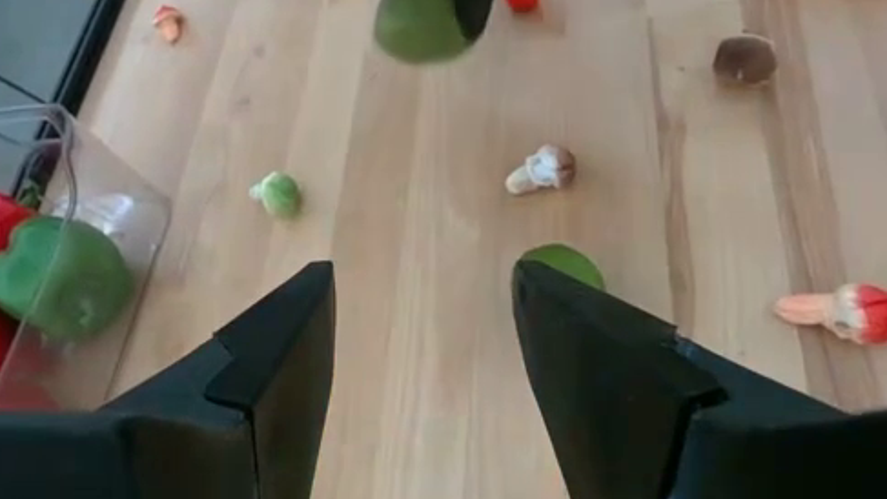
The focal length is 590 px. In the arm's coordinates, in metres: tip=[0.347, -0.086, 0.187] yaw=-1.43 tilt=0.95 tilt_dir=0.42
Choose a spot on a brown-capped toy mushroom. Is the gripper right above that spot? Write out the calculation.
Brown-capped toy mushroom: pixel (744, 59)
Where the gripper would land: (556, 450)
Offset right in the image: about 0.122 m
Offset up in the image: about 0.171 m
Image right, in the arm's axes = (cos(yaw), sin(yaw)) = (cos(-1.43), sin(-1.43)) = (0.140, -0.990)
Image up, in the arm's axes = (-sin(yaw), cos(yaw)) = (0.990, 0.140)
Move = offset right * image right + offset up * image up = 0.122 * (0.140, -0.990) + 0.171 * (0.990, 0.140) = (0.186, -0.097) m
New position = tip + move = (0.347, -0.086) + (0.186, -0.097) = (0.533, -0.183) m
Distance to move = sqrt(0.186^2 + (-0.097)^2) = 0.210 m
Lined up (within 0.02 m)? 0.210 >= 0.02, so no
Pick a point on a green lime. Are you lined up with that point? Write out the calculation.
Green lime: pixel (416, 24)
Where the gripper would land: (556, 450)
Offset right in the image: about -0.027 m
Offset up in the image: about 0.187 m
Image right, in the arm's axes = (cos(yaw), sin(yaw)) = (cos(-1.43), sin(-1.43)) = (0.140, -0.990)
Image up, in the arm's axes = (-sin(yaw), cos(yaw)) = (0.990, 0.140)
Move = offset right * image right + offset up * image up = -0.027 * (0.140, -0.990) + 0.187 * (0.990, 0.140) = (0.181, 0.053) m
New position = tip + move = (0.347, -0.086) + (0.181, 0.053) = (0.528, -0.033) m
Distance to move = sqrt(0.181^2 + 0.053^2) = 0.189 m
Lined up (within 0.02 m)? 0.189 >= 0.02, so no
